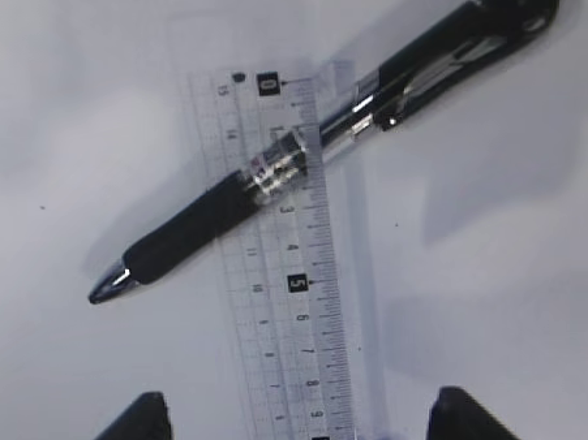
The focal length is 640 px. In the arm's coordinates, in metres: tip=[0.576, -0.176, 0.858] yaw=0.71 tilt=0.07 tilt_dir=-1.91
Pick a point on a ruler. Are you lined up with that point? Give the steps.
Ruler: pixel (279, 259)
Going straight down, the gripper lands at: (303, 285)
Offset right in the picture ≈ -0.006 m
Offset up in the picture ≈ 0.007 m
Picture right, in the arm's axes = (cos(yaw), sin(yaw)) = (cos(0.71), sin(0.71)) = (0.758, 0.652)
Picture up, in the arm's axes = (-sin(yaw), cos(yaw)) = (-0.652, 0.758)
Move = offset right · picture right + offset up · picture up = -0.006 · (0.758, 0.652) + 0.007 · (-0.652, 0.758) = (-0.009, 0.001) m
New position = tip + move = (0.576, -0.176) + (-0.009, 0.001) = (0.567, -0.175) m
Length of the move = √((-0.009)² + 0.001²) = 0.009 m
Lined up (within 0.02 m)? 0.009 < 0.02, so yes
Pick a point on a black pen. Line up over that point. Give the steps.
Black pen: pixel (497, 22)
Going straight down, the gripper lands at: (303, 285)
Offset right in the picture ≈ 0.041 m
Offset up in the picture ≈ 0.063 m
Picture right, in the arm's axes = (cos(yaw), sin(yaw)) = (cos(0.71), sin(0.71)) = (0.758, 0.652)
Picture up, in the arm's axes = (-sin(yaw), cos(yaw)) = (-0.652, 0.758)
Move = offset right · picture right + offset up · picture up = 0.041 · (0.758, 0.652) + 0.063 · (-0.652, 0.758) = (-0.010, 0.074) m
New position = tip + move = (0.576, -0.176) + (-0.010, 0.074) = (0.566, -0.102) m
Length of the move = √((-0.010)² + 0.074²) = 0.075 m
Lined up before the move (within 0.02 m)? 0.075 ≥ 0.02, so no
